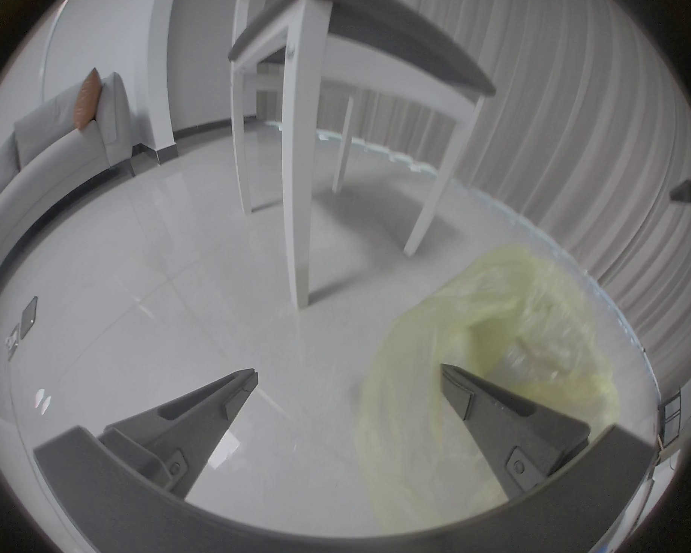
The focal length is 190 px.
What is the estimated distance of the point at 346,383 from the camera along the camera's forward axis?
0.29 meters

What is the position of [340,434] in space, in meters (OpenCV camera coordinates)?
(-0.007, 0.236, 0.241)

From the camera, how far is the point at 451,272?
0.52m

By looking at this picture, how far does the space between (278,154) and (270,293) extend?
0.96 metres

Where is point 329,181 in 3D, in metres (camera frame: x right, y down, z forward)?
(-0.068, -0.406, 0.779)

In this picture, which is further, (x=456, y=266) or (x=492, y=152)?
(x=492, y=152)

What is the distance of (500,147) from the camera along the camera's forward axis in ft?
2.84

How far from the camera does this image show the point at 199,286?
35.5cm

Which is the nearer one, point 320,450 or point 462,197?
point 320,450

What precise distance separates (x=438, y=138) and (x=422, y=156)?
0.17 m

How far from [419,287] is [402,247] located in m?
0.14

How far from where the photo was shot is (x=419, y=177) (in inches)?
41.70

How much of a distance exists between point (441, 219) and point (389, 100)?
3.499 feet

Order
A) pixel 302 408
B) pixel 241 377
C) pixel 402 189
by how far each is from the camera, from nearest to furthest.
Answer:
pixel 241 377, pixel 302 408, pixel 402 189

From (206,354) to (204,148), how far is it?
1.41 metres

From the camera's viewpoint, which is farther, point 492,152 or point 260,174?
point 492,152

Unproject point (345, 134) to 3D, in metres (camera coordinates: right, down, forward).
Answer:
(0.003, -0.460, 0.547)

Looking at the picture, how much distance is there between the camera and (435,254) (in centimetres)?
55.8

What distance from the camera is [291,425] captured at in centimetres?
23.8

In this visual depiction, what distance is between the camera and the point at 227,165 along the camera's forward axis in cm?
78.4

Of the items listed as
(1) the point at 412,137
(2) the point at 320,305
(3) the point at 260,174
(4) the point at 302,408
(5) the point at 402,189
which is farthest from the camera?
(1) the point at 412,137

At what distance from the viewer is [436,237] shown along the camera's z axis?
2.055 feet

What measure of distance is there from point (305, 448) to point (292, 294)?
0.830 feet
